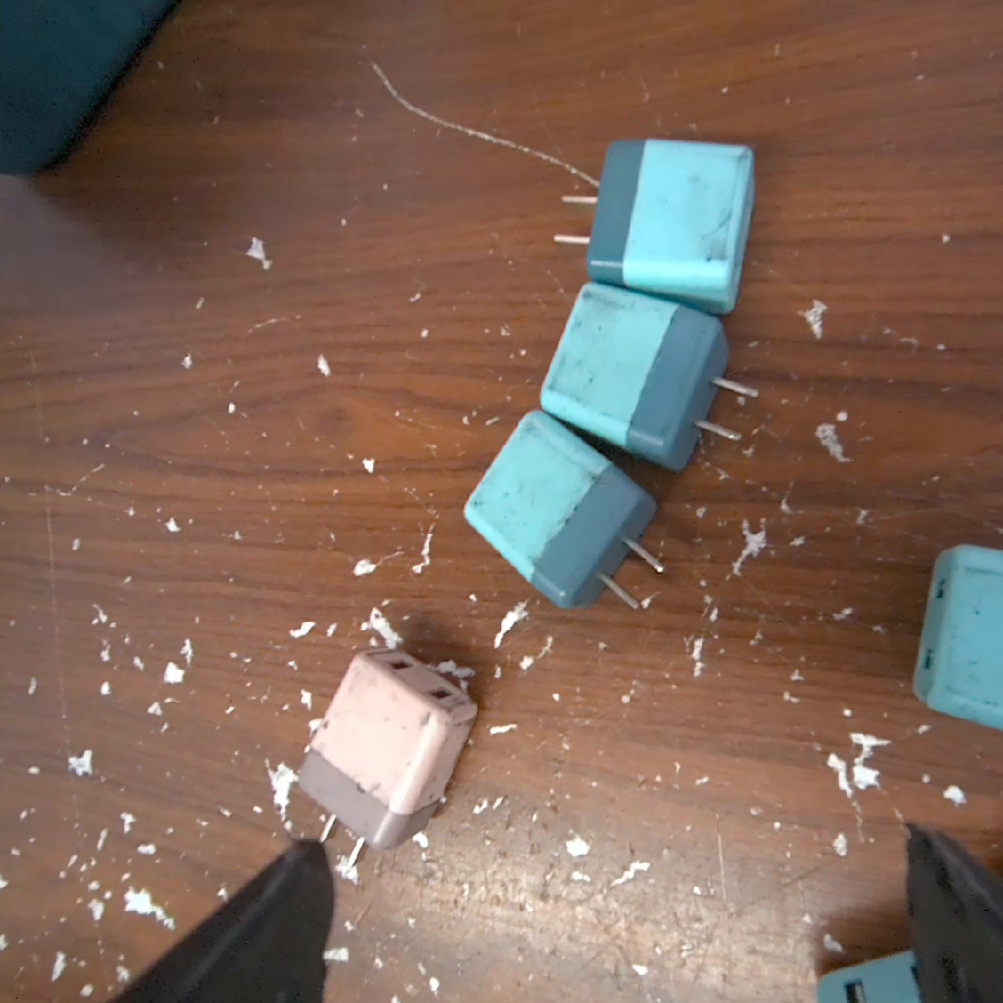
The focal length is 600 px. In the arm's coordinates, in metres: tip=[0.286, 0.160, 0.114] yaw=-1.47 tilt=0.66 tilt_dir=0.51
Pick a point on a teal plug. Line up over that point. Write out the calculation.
Teal plug: pixel (557, 507)
Where the gripper would land: (689, 751)
Offset right in the image ≈ -0.033 m
Offset up in the image ≈ 0.070 m
Image right, in the arm's axes = (cos(yaw), sin(yaw)) = (cos(-1.47), sin(-1.47)) = (0.101, -0.995)
Image up, in the arm's axes = (-sin(yaw), cos(yaw)) = (0.995, 0.101)
Move = offset right × image right + offset up × image up = -0.033 × (0.101, -0.995) + 0.070 × (0.995, 0.101) = (0.066, 0.040) m
Goal = tip + move = (0.286, 0.160) + (0.066, 0.040) = (0.352, 0.200) m
Length of the move = √(0.066² + 0.040²) = 0.077 m
Lined up to begin with (within 0.02 m)? 0.077 ≥ 0.02, so no
